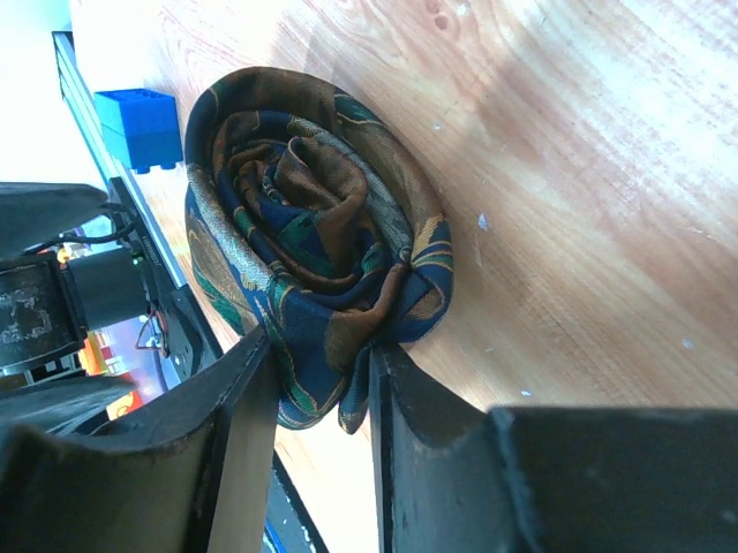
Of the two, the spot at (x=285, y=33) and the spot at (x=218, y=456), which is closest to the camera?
the spot at (x=218, y=456)
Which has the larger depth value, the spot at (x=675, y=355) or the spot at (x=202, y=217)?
the spot at (x=202, y=217)
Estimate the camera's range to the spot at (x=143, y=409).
82 mm
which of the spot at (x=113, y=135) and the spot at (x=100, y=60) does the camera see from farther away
the spot at (x=100, y=60)
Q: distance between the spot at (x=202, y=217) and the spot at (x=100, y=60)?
363 mm
